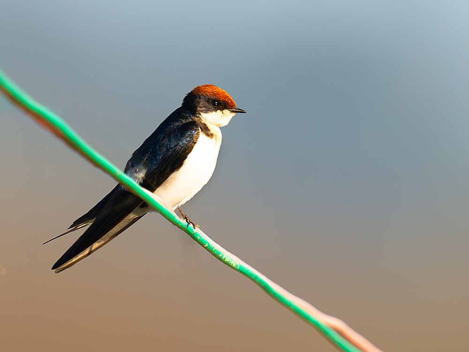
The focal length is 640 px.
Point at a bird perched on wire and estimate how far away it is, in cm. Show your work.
Position in the image: (159, 170)
Edge pixels: (59, 271), (231, 98)
Size in pixels = √((231 - 59)² + (271 - 98)²) = 244 px
Actual size ≈ 12.5 cm
Depth = focal length × actual size / size in pixels = 640 × 12.5 / 244 = 32.8 cm
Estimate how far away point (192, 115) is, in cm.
35.1
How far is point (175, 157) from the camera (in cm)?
32.8
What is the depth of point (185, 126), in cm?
33.6
